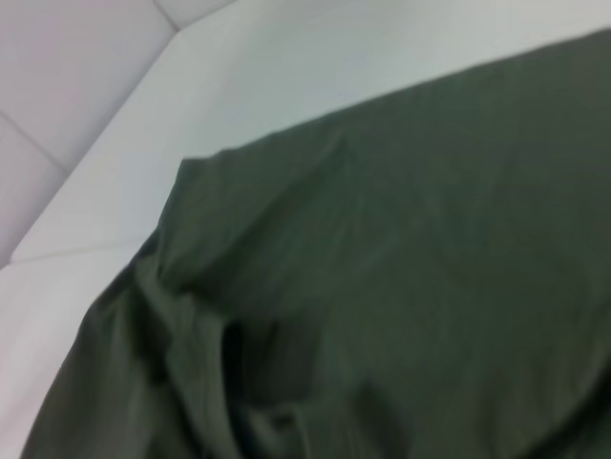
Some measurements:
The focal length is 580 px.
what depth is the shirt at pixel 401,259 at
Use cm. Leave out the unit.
38.8

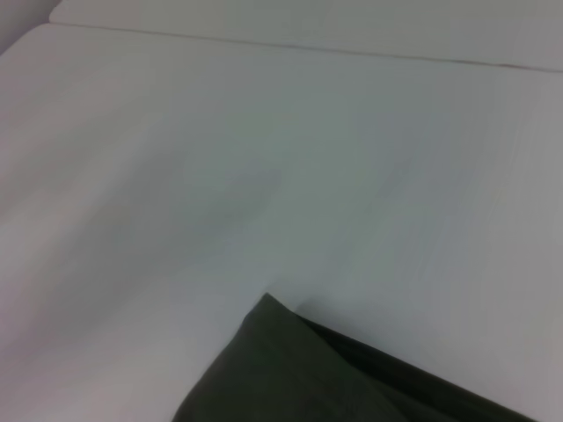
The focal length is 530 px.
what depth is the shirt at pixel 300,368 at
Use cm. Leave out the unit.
25.6

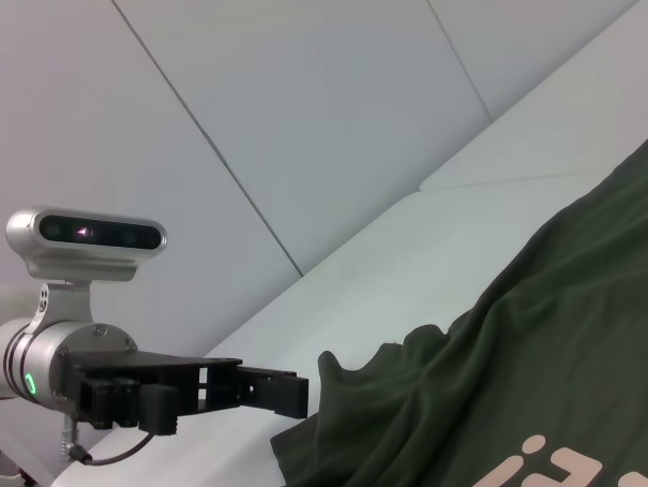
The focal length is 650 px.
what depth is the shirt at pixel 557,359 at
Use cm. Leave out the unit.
36.7

